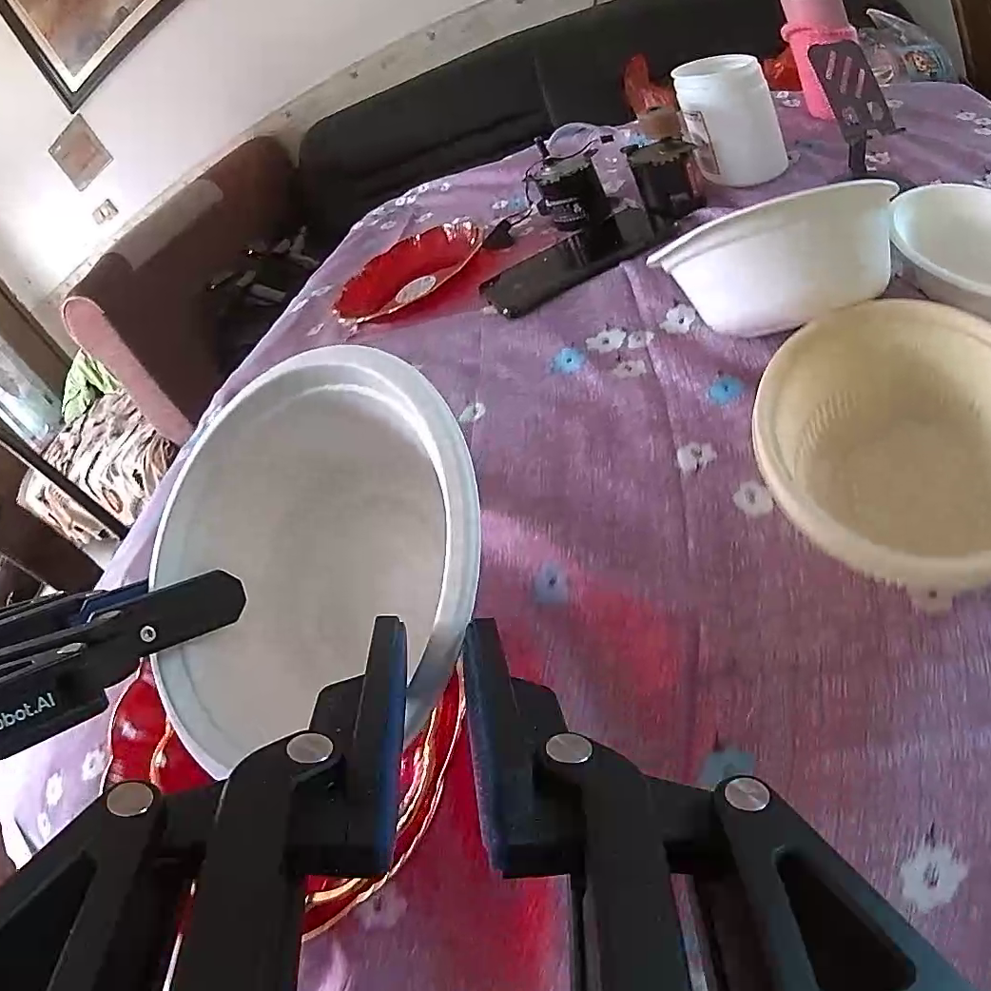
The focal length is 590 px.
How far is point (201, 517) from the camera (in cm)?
19.6
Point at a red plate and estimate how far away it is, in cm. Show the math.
Position in the image: (405, 273)
Endpoints: (339, 318), (478, 227)
Span in the image = √((478 - 339)² + (318 - 227)²) = 166 px
Real span ≈ 15.8 cm
Depth = focal length × real span / span in the image = 590 × 15.8 / 166 = 56.2 cm
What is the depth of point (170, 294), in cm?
138.1
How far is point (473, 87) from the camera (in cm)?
132.7
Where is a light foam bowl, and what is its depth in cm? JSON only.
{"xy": [331, 488], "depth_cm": 18.9}
